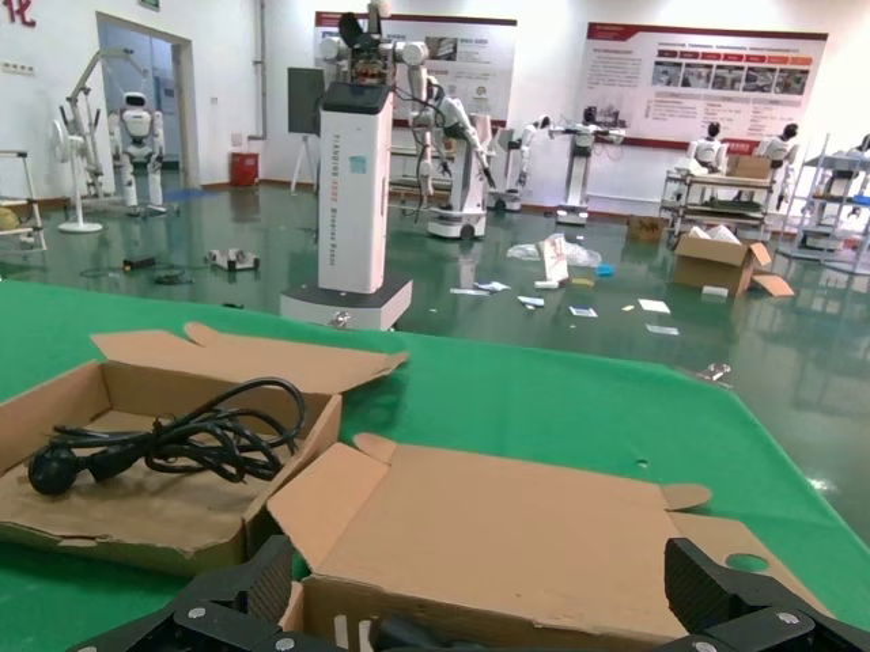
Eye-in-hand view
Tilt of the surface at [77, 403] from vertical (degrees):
12
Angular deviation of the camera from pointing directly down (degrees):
70
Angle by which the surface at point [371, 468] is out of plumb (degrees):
57
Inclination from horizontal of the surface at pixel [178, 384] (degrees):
81
